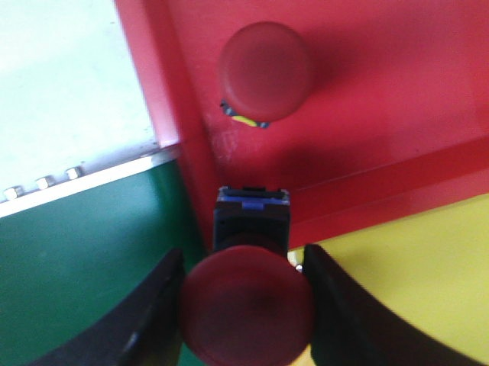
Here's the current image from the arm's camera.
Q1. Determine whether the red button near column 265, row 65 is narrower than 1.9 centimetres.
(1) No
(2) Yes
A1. (1) No

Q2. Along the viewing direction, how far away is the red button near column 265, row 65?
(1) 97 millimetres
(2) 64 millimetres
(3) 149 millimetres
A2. (3) 149 millimetres

